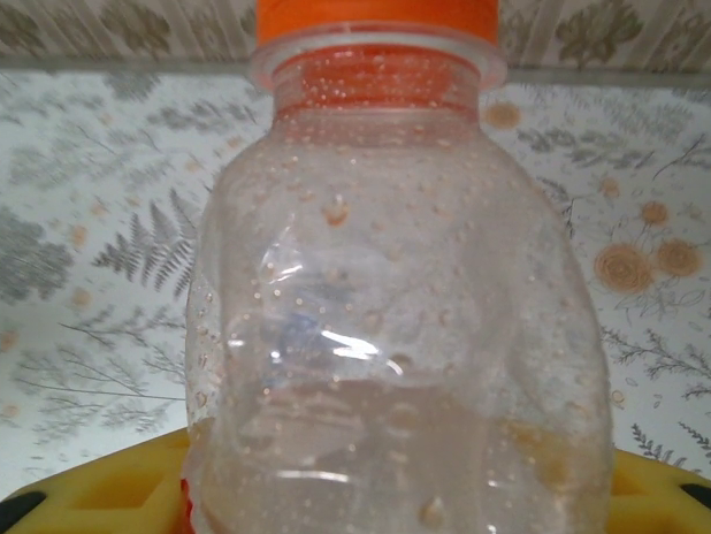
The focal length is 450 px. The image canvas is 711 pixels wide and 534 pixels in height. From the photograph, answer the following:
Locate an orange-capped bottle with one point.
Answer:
(384, 337)

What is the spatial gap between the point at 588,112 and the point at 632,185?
7.6 cm

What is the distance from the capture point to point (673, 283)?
32.3 centimetres

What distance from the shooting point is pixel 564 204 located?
353 millimetres

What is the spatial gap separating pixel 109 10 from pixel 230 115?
0.157 metres

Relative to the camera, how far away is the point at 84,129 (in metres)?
0.417

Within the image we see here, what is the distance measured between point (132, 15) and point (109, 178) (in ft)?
0.532

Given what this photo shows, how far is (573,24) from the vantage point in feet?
1.243

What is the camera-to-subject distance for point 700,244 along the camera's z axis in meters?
0.332

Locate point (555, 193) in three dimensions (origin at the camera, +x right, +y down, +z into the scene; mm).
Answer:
(159, -58, 357)

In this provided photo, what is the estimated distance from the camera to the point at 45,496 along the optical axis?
6.1cm

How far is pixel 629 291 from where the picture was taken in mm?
324

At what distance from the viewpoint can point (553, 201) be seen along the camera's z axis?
355mm

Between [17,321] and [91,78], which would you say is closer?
[17,321]

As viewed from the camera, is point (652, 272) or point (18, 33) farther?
point (18, 33)

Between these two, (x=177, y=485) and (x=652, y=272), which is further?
(x=652, y=272)

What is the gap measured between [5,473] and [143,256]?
17.8cm

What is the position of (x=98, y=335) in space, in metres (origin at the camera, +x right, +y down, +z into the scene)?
(-0.198, 0.053, 0.342)
